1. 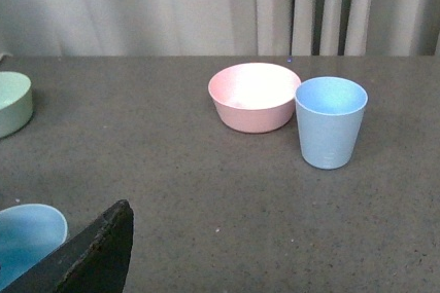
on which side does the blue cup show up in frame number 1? Right
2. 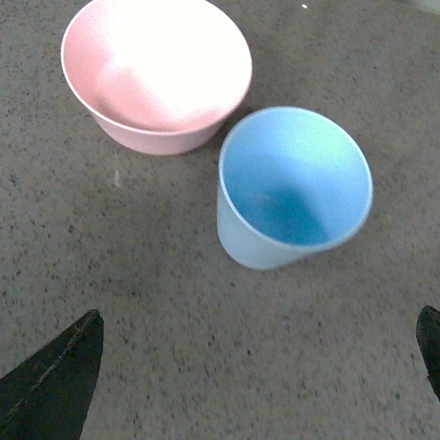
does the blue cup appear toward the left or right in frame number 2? Right
